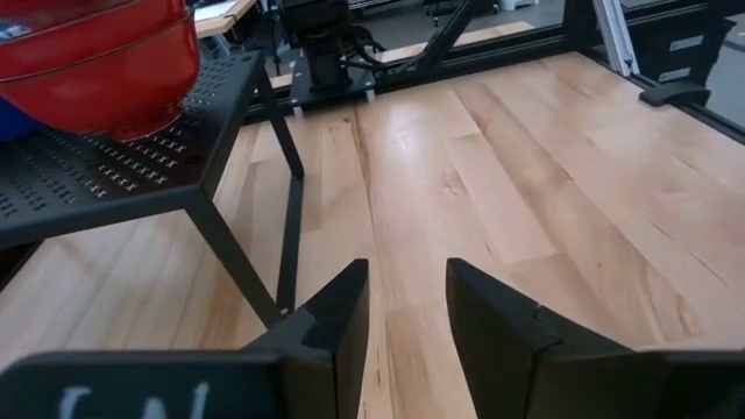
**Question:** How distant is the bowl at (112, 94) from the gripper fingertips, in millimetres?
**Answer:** About 195 mm.

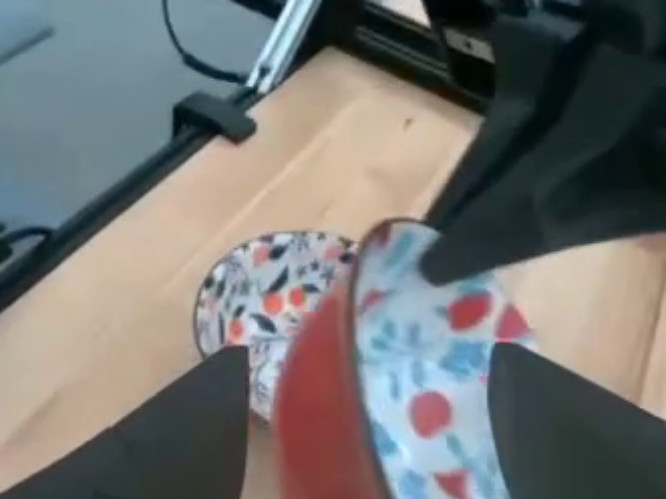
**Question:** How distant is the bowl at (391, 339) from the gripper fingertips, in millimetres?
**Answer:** About 70 mm.

